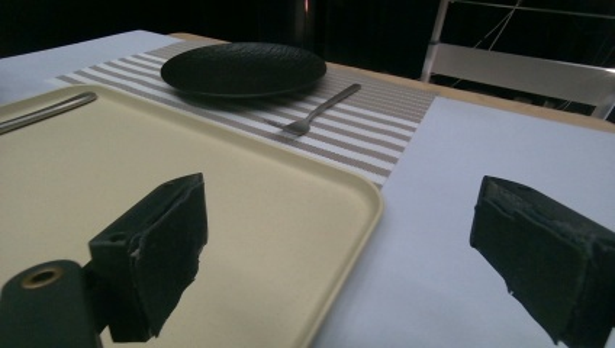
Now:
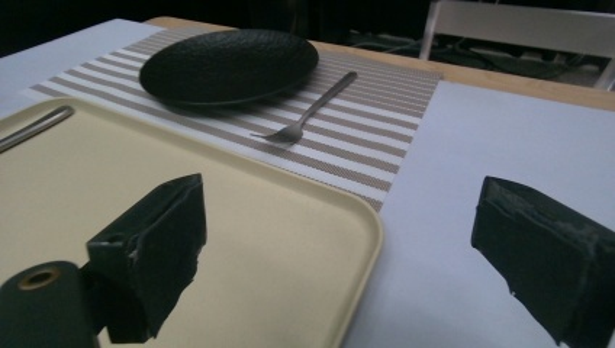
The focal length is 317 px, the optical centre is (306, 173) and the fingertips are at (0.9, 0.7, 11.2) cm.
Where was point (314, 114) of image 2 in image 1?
[320, 114]
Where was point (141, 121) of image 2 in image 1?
[162, 107]
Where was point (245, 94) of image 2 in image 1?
[259, 91]
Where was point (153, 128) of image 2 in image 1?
[173, 113]
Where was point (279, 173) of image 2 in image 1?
[290, 154]
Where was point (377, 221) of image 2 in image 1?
[378, 196]
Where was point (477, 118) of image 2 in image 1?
[471, 126]
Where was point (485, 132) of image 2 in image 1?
[477, 138]
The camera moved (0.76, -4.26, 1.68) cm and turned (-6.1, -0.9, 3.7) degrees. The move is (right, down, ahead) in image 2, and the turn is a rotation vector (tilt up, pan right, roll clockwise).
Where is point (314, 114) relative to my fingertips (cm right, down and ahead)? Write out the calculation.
In image 1: (320, 114)
Lens distortion: small
Corrected for the turn = (320, 114) rotated by (6.1, 0.9, -3.7) degrees = (320, 77)
Shift in y = 77 - 114 = -37 px
Pixels from centre = 77 - 173 = -96 px
Depth = (focal length × move down - pixels from centre × move ahead) / shift = (317 × (-4.26) - (-96) × 1.68) / (-37) = (-1350.42 - (-161.28)) / (-37) = -1189.14 / (-37) = 32.1 cm
Right of the camera = (x - centre x) × depth / focal length = (314 - 306) × 32.1 / 317 = 0.8 cm
Down from the camera = (y - centre y) × depth / focal length = (114 - 173) × 32.1 / 317 = -6.0 cm
Offset = (right, down, depth) - fingertips = (0.8, -6.0, 32.1) - (0.9, 0.7, 11.2) = (-0.1, -6.7, 20.9) cm
Between the fingers? no
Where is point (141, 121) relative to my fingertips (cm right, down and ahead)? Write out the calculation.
In image 1: (162, 107)
Lens distortion: small
Corrected for the turn = (162, 107) rotated by (6.1, 0.9, -3.7) degrees = (159, 81)
Shift in y = 81 - 121 = -40 px
Pixels from centre = 81 - 173 = -92 px
Depth = (focal length × move down - pixels from centre × move ahead) / shift = (317 × (-4.26) - (-92) × 1.68) / (-40) = (-1350.42 - (-154.56)) / (-40) = -1195.86 / (-40) = 29.9 cm
Right of the camera ≈ -15.7 cm
Down from the camera ≈ -5.0 cm
Offset = (right, down, depth) - fingertips = (-15.7, -5.0, 29.9) - (0.9, 0.7, 11.2) = (-16.6, -5.7, 18.7) cm
Between the fingers? no
